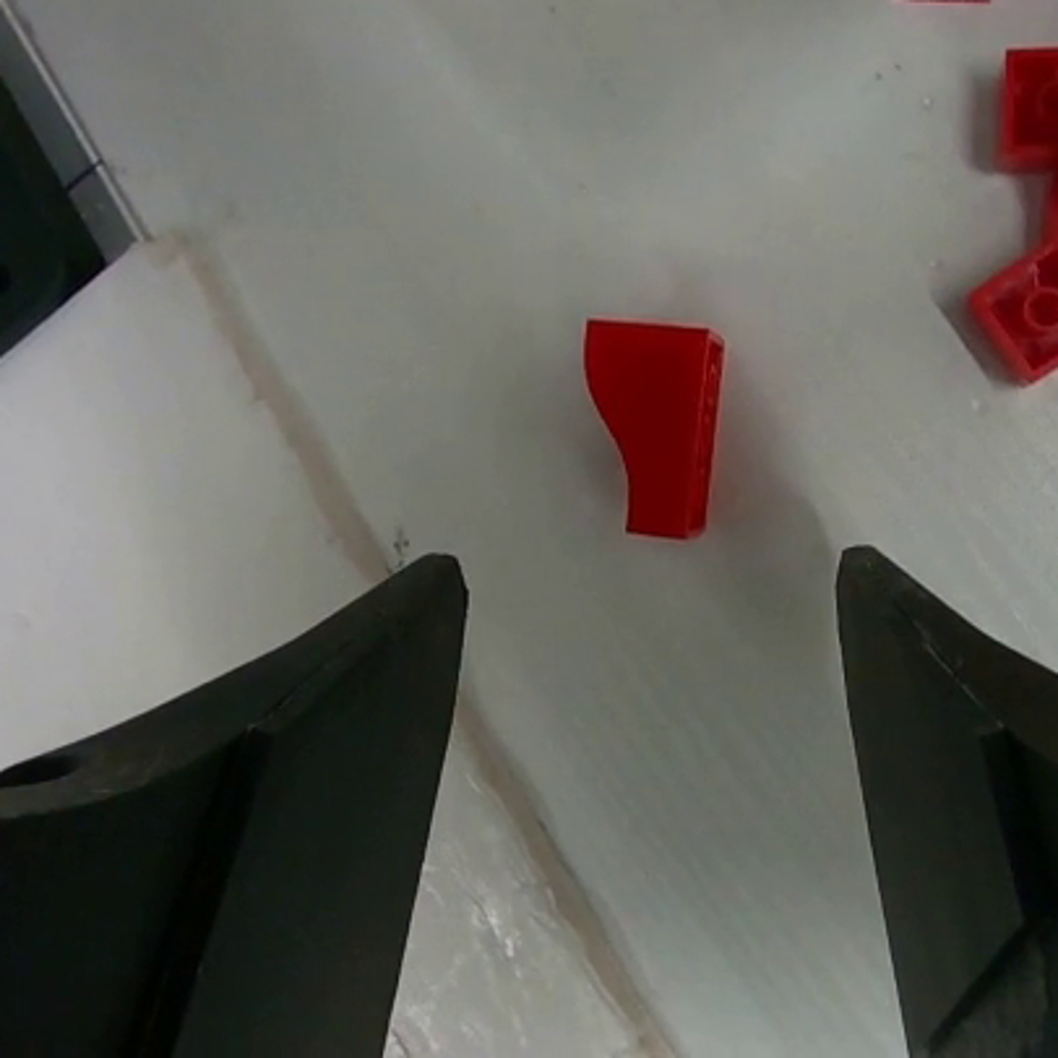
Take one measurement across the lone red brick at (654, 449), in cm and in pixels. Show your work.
True size ≈ 3.2 cm
Endpoints: (654, 324), (654, 538)
Size in pixels = 538 − 324 = 214 px
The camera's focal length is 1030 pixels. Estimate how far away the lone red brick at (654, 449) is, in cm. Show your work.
Depth = focal length × true size ÷ size in pixels = 1030 × 3.2 ÷ 214 = 15.4 cm
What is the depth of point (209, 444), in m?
0.185
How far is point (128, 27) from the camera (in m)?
0.191
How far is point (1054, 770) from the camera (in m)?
0.070
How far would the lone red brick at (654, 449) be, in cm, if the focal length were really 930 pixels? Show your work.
Depth = focal length × true size ÷ size in pixels = 930 × 3.2 ÷ 214 = 13.9 cm
